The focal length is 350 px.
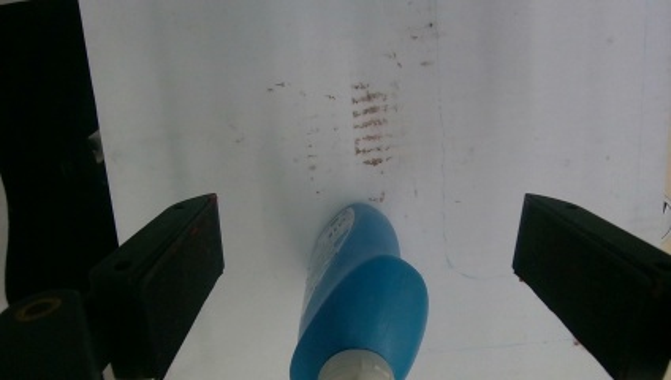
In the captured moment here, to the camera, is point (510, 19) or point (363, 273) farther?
point (510, 19)

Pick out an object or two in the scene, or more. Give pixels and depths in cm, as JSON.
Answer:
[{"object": "bottle", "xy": [360, 292], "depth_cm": 15.6}]

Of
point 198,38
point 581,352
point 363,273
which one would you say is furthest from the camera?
point 581,352

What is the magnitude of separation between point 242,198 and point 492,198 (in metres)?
0.227

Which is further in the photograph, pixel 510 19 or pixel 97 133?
pixel 97 133

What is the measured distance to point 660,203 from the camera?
0.315 m

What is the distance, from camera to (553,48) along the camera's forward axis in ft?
0.967

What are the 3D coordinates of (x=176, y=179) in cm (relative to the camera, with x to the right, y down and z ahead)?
(-14.2, -0.9, 30.8)

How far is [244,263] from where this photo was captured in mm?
320

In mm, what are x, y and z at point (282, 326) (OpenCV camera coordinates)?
(-50, 132, 330)

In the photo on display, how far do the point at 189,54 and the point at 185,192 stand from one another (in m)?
0.120

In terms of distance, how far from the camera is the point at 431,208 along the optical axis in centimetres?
31.3

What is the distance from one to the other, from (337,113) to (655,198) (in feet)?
0.993

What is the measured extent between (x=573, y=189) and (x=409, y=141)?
159mm

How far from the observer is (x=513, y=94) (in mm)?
300

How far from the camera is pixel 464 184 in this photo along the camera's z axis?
311 mm

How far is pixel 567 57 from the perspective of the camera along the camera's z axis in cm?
29.6

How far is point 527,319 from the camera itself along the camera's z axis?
33.0 centimetres
